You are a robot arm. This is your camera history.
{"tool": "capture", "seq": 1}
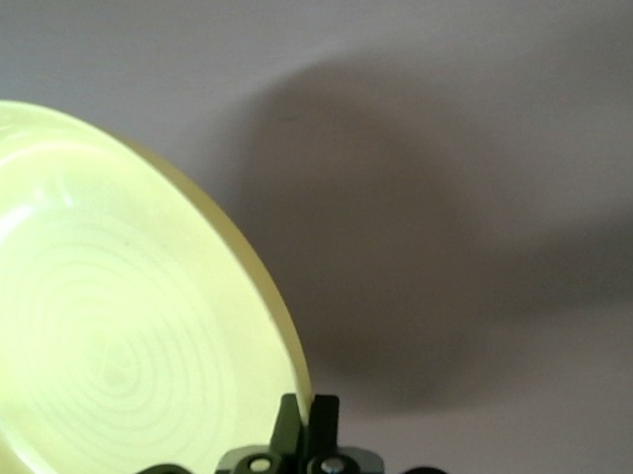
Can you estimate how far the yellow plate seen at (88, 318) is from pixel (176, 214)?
approx 65mm
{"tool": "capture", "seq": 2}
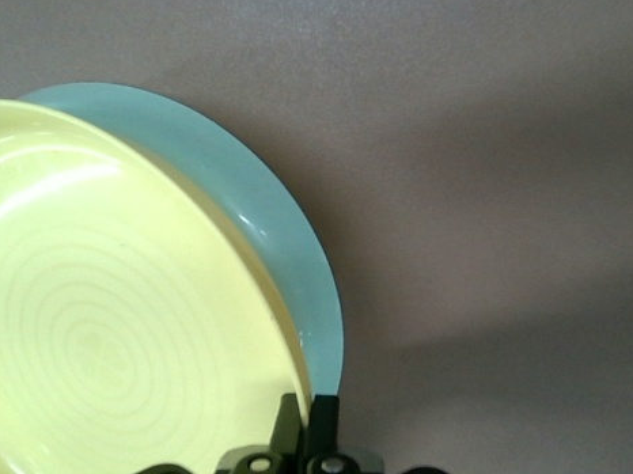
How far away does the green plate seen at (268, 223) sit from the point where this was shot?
About 173mm.
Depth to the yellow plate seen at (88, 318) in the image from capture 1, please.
Estimated at 198mm.
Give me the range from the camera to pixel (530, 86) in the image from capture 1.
About 210mm from the camera.
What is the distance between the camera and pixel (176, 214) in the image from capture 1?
About 163mm.
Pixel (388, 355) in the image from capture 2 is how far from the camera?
Maybe 192mm.
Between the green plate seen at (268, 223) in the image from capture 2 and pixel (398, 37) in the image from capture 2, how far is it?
Close to 71mm.
